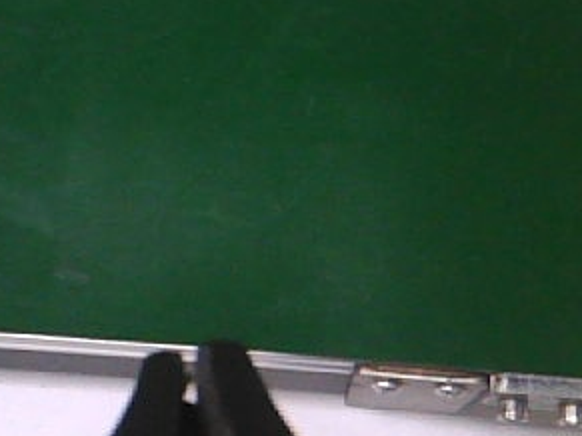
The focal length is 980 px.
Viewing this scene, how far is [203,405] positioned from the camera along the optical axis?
0.098 m

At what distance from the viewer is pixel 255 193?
26.6 cm

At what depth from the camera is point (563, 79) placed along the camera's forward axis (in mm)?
276

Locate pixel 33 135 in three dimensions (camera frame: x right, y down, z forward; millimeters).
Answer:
(-72, -23, 270)

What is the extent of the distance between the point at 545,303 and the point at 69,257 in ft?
0.403

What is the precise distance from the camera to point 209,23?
0.280 meters

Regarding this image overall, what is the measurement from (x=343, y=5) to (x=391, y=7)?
0.53 inches

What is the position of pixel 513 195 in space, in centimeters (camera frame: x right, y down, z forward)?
(5.8, -0.6, 26.6)

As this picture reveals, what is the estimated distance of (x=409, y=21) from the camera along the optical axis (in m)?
0.280

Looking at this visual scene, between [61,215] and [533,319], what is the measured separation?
12.5cm

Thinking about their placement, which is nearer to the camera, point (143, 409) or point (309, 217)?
point (143, 409)

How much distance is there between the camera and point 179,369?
0.353 feet

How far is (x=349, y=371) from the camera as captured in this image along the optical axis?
25.5 centimetres

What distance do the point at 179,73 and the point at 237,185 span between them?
3.7 cm

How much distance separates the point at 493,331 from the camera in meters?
0.256

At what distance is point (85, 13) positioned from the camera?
0.280 m

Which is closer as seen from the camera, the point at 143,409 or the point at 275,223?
the point at 143,409

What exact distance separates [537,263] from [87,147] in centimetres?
12.3

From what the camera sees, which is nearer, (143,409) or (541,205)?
(143,409)

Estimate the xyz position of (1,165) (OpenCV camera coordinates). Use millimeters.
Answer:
(-80, -15, 267)

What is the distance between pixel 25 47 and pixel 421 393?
0.481ft
